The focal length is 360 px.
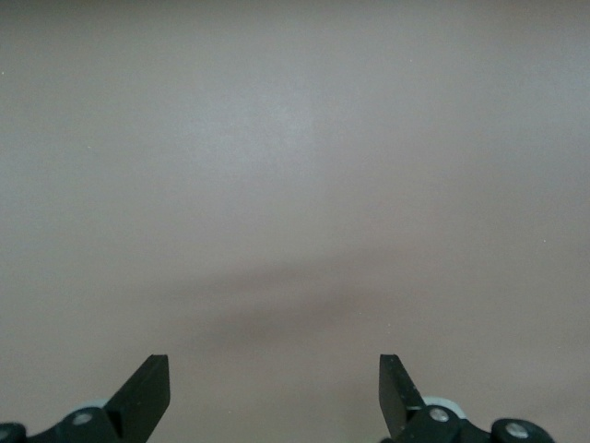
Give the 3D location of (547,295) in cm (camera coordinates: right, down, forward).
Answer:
(48.7, 13.7, 69.2)

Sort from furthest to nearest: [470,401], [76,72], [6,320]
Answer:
[470,401]
[6,320]
[76,72]

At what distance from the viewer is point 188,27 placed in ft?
1.905

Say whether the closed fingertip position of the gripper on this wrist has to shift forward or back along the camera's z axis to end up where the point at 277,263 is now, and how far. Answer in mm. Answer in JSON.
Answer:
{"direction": "forward", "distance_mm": 477}

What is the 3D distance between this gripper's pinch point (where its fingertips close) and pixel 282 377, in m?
0.551

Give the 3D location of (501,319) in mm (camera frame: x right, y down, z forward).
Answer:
(397, 183, 690)

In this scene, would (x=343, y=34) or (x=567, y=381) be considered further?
(x=567, y=381)

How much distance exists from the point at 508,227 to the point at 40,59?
0.859m

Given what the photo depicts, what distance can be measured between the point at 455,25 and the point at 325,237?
1.418 feet

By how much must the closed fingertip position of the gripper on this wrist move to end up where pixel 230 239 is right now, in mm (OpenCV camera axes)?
(-109, -38, 465)

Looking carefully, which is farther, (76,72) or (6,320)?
(6,320)

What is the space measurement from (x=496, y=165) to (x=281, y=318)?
1.586ft

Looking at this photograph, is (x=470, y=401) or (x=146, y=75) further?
(x=470, y=401)

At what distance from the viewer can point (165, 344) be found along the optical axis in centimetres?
64.3

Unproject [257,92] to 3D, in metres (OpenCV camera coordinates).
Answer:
(-0.068, -0.224, 0.602)

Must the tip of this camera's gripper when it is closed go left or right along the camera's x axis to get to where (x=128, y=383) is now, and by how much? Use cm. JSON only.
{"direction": "left", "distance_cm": 5.3}

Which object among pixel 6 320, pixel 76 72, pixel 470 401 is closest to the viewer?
pixel 76 72

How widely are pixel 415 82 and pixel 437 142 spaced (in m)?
0.112

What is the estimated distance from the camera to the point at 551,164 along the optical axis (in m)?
0.659

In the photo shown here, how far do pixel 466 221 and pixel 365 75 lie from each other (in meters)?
0.322

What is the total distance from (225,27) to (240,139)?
0.183 metres

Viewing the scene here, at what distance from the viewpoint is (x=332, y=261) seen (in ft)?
2.128

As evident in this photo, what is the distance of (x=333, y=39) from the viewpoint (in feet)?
1.972

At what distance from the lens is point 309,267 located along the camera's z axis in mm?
646

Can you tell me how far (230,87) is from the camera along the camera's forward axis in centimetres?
59.7

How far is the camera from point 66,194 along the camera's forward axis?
59.8 centimetres

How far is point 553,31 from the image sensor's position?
629 mm
